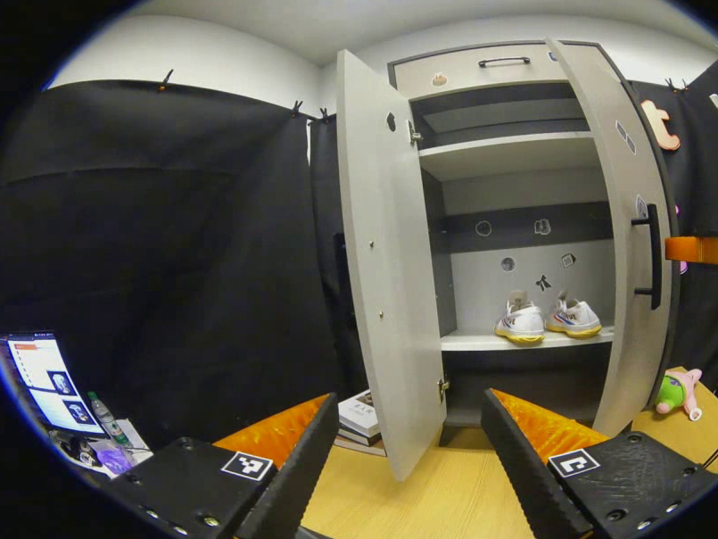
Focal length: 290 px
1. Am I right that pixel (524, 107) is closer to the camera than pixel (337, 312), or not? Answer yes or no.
yes
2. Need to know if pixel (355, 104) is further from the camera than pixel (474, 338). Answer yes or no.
no
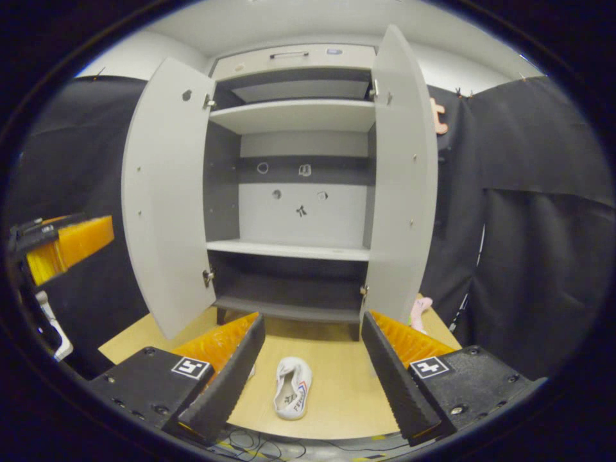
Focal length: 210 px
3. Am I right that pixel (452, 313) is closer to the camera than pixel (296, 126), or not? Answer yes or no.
no
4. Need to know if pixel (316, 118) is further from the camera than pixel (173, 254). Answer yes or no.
yes
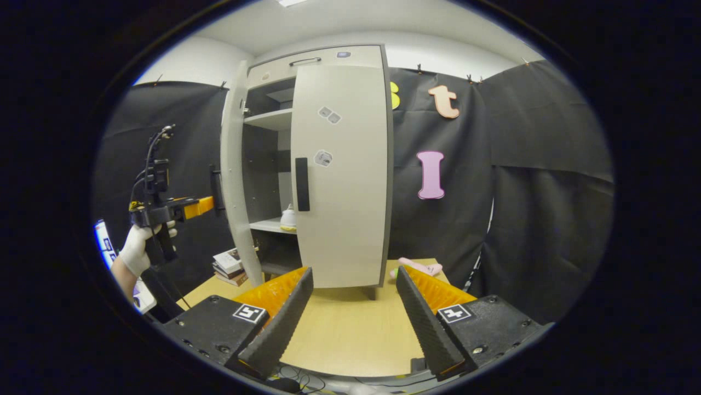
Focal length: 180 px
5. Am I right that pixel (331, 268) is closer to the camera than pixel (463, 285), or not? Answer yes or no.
yes
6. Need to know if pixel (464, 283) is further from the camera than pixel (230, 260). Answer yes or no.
yes
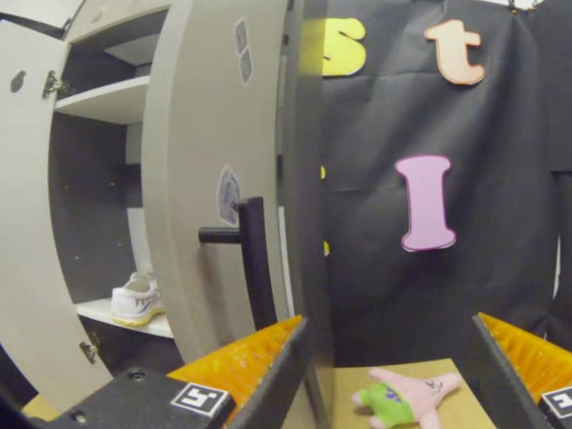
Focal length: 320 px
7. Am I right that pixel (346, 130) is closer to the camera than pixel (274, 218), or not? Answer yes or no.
no
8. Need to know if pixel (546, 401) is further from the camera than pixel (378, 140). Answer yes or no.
no
